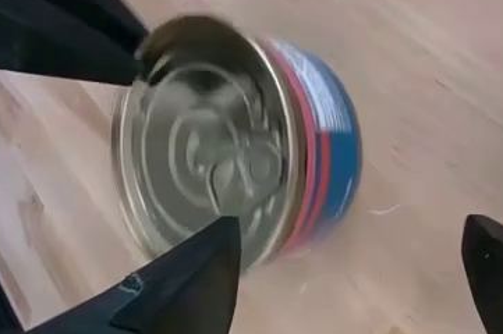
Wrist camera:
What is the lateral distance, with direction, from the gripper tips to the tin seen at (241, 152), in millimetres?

33 mm left

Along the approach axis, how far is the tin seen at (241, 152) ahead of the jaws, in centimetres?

About 3.1 cm

